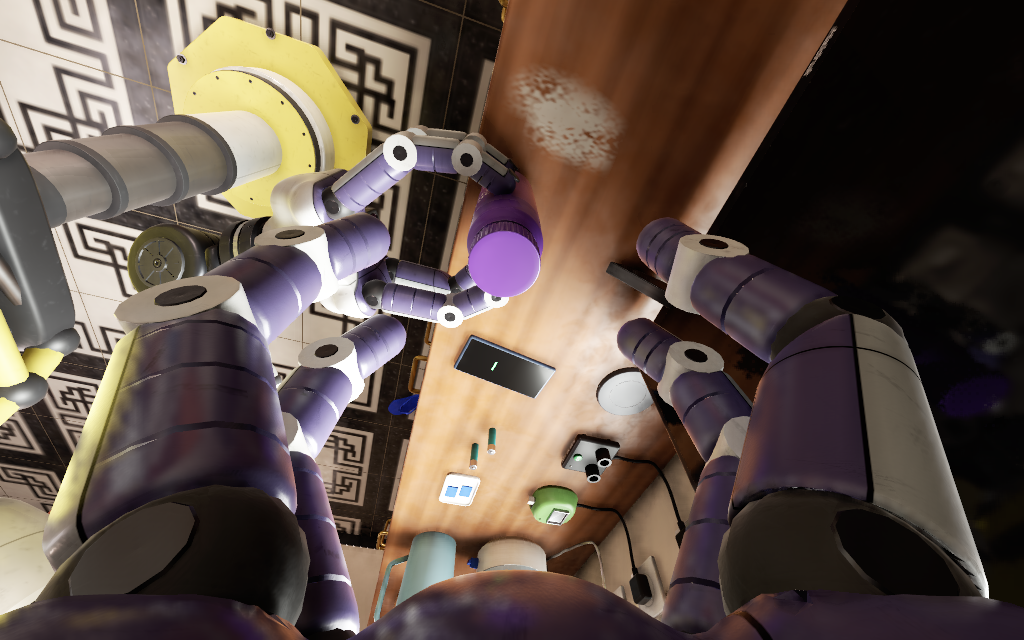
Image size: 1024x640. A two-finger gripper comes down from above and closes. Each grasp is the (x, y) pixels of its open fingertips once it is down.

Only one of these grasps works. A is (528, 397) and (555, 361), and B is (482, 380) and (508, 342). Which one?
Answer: B

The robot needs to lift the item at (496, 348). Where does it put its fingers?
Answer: [[492, 386], [517, 348]]

